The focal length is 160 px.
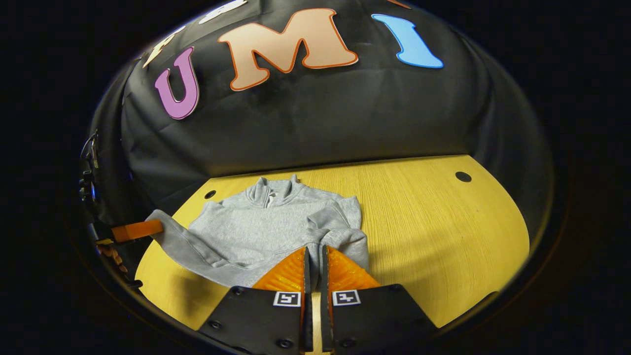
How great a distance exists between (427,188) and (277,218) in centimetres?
34.1

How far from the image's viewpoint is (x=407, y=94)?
12.89 inches

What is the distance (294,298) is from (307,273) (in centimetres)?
3.3

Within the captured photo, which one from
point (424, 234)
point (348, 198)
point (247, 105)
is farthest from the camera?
point (247, 105)

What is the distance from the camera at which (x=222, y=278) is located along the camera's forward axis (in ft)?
0.52

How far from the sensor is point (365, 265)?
0.459ft

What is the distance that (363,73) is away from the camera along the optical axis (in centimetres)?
31.6

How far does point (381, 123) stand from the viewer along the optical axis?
1.265 feet

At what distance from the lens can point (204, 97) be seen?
0.33m

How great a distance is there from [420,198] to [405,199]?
0.124 ft

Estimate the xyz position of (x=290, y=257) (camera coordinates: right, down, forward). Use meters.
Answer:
(-0.021, 0.069, 0.112)

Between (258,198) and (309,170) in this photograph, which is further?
(309,170)

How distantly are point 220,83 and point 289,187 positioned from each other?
41.7 cm

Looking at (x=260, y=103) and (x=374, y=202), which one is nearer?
(x=374, y=202)

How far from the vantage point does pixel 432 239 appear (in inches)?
7.84

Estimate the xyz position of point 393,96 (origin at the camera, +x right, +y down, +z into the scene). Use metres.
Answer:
(0.214, -0.265, 0.339)

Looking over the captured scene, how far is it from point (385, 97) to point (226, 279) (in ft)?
1.83

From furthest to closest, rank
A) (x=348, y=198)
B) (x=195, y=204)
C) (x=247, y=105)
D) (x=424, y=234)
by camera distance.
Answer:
(x=195, y=204)
(x=247, y=105)
(x=348, y=198)
(x=424, y=234)

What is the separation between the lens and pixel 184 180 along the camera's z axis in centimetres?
54.4

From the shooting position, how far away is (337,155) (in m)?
0.46

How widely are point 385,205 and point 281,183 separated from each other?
27.7 centimetres

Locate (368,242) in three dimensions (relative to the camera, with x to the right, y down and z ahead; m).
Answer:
(0.087, 0.115, 0.238)
